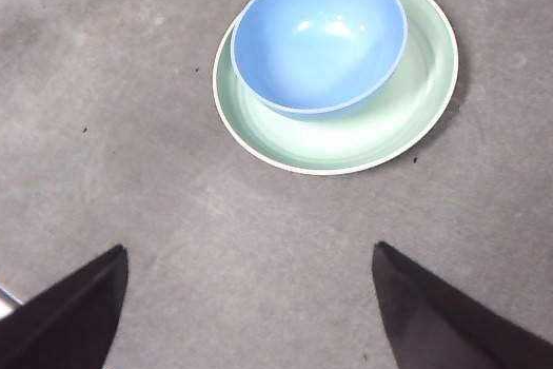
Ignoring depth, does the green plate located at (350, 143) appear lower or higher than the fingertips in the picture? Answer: higher
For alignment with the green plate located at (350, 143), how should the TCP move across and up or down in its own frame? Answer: right: 8.2 cm, down: 6.7 cm
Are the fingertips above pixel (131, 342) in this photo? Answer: yes
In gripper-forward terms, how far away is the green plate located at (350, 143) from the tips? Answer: about 25.7 cm
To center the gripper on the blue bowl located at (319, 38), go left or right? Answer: right
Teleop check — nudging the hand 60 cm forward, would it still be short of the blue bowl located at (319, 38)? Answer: no
